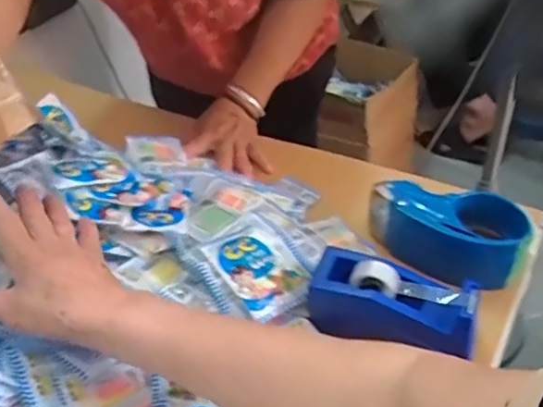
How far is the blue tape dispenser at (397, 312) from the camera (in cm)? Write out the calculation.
Edges: (309, 284), (476, 326)
Physical size ≈ 15.8 cm
Size in pixels = √((476 − 309)² + (326 − 284)²) = 172 px
Focal length ≈ 560 px
Distance from the camera = focal length × physical size ÷ size in pixels = 560 × 15.8 ÷ 172 = 51.4 cm
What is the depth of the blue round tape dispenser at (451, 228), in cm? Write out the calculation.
Edges: (368, 220), (530, 245)
Physical size ≈ 17.2 cm
Size in pixels = √((530 − 368)² + (245 − 220)²) = 164 px
Distance from the camera = focal length × physical size ÷ size in pixels = 560 × 17.2 ÷ 164 = 58.7 cm
